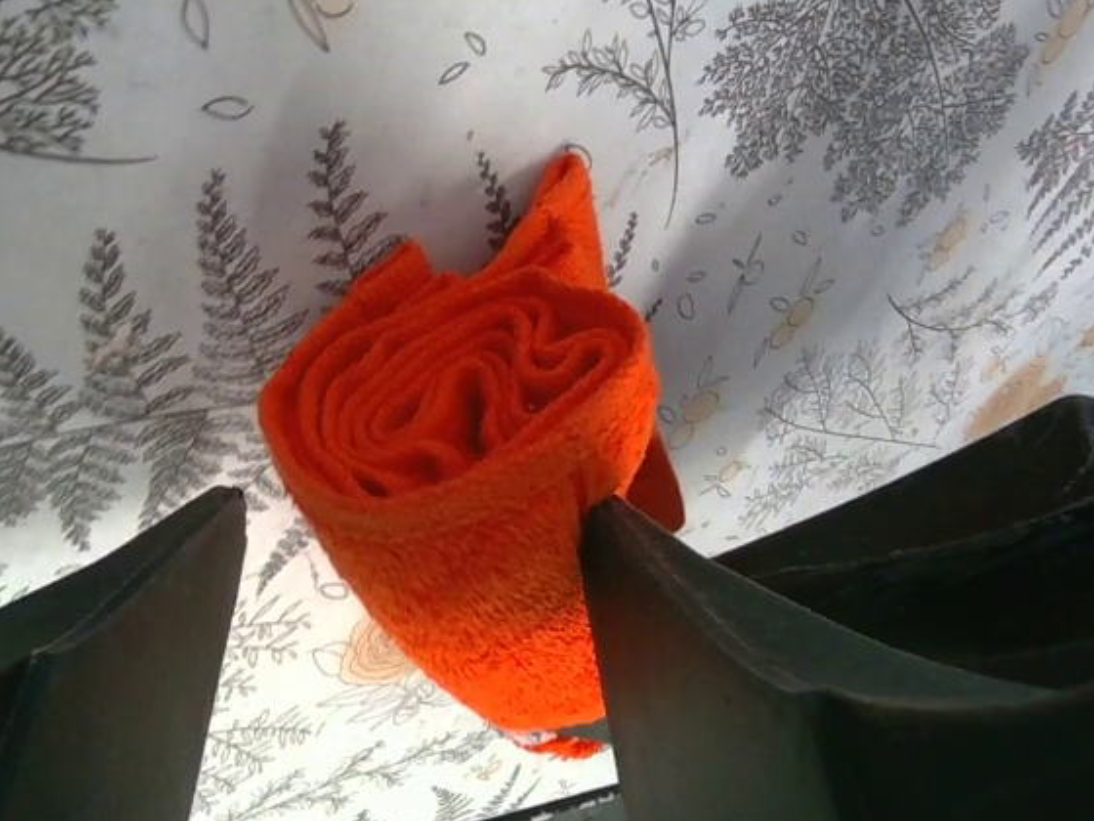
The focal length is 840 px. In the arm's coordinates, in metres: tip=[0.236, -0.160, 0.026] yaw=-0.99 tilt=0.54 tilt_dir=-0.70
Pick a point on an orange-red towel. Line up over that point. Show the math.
Orange-red towel: at (458, 405)
Going straight down, the gripper lands at: (409, 506)
Offset right in the image ≈ 0.008 m
Offset up in the image ≈ 0.023 m
Image right, in the arm's axes = (cos(yaw), sin(yaw)) = (cos(-0.99), sin(-0.99)) = (0.549, -0.836)
Image up, in the arm's axes = (-sin(yaw), cos(yaw)) = (0.836, 0.549)
Move = offset right * image right + offset up * image up = 0.008 * (0.549, -0.836) + 0.023 * (0.836, 0.549) = (0.024, 0.006) m
New position = tip + move = (0.236, -0.160) + (0.024, 0.006) = (0.260, -0.154) m
Distance to move = sqrt(0.024^2 + 0.006^2) = 0.025 m
Lined up before the move (within 0.02 m)? 0.025 >= 0.02, so no
